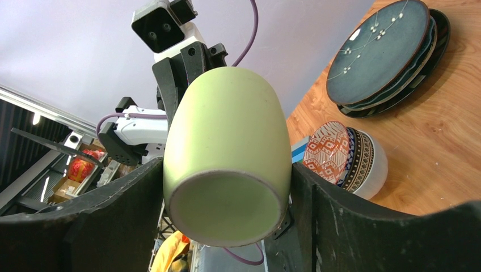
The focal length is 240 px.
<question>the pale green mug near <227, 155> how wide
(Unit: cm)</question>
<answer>6.2 centimeters</answer>
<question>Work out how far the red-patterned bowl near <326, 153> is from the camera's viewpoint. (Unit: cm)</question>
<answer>42.6 centimeters</answer>
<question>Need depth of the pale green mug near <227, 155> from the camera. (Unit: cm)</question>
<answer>10.3 centimeters</answer>
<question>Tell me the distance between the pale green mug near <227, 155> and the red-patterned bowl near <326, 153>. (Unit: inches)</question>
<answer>14.2 inches</answer>
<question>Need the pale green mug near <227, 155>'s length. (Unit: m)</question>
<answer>0.101 meters</answer>
